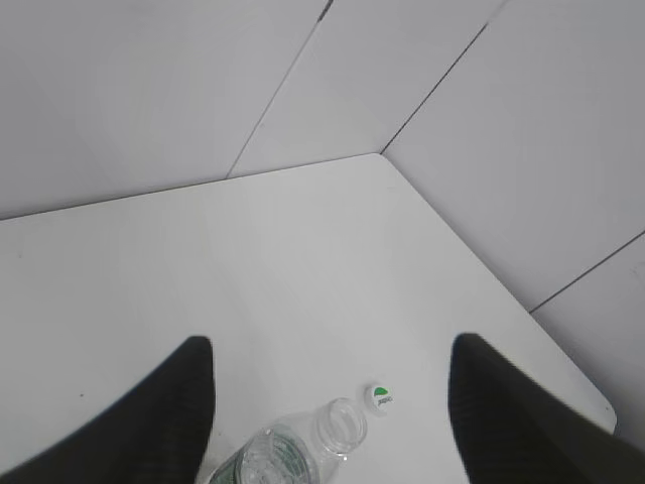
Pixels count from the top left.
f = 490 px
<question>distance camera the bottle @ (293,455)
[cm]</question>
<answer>Maybe 29.5 cm.</answer>
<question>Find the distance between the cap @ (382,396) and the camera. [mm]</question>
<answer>546 mm from the camera.</answer>
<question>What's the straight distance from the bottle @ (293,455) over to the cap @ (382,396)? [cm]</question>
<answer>Best guess: 26.9 cm.</answer>
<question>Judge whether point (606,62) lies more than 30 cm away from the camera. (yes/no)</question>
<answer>Yes</answer>
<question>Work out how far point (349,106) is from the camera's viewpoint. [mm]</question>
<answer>703 mm.</answer>
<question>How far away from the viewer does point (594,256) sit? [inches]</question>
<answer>The camera is 30.2 in from point (594,256).</answer>
